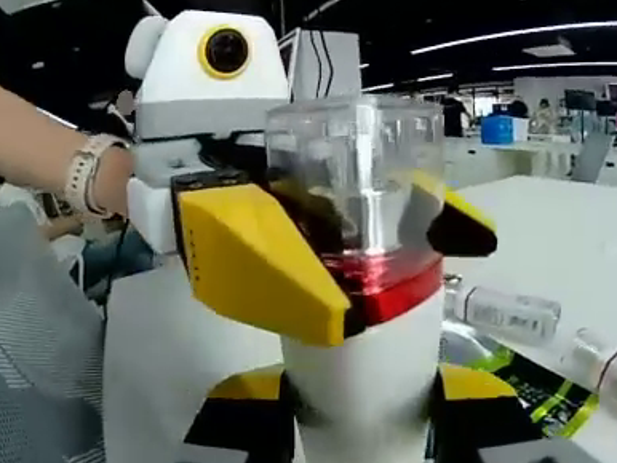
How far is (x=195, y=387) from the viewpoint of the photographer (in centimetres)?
23.5

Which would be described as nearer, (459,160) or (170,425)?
(170,425)

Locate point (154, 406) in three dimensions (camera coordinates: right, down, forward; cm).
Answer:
(-12.2, 13.0, 21.1)

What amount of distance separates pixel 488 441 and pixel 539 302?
0.725 ft

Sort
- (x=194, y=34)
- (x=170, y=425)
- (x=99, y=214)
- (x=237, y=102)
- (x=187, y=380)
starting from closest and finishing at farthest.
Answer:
(x=194, y=34), (x=237, y=102), (x=170, y=425), (x=99, y=214), (x=187, y=380)

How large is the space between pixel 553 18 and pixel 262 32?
5.019m

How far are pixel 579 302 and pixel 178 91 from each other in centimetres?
36.7

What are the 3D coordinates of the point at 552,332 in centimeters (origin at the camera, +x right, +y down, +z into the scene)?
(18.7, 8.4, 20.5)

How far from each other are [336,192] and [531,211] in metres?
0.649

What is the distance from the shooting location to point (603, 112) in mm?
3368

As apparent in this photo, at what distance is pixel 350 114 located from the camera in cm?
6.3

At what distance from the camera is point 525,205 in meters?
0.607

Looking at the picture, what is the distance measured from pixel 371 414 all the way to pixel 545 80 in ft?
20.222

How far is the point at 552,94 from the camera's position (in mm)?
4157

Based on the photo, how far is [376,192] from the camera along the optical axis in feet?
0.220

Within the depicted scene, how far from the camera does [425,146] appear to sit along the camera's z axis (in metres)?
0.071

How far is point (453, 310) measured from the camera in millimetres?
272

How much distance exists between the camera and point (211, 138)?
0.511 feet

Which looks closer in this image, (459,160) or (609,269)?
(609,269)

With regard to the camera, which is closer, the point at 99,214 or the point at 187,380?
the point at 99,214

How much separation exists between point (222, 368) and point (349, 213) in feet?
0.778

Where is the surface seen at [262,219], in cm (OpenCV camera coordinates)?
(-0.9, -0.2, 6.4)

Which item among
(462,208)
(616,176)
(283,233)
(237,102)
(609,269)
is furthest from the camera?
(616,176)
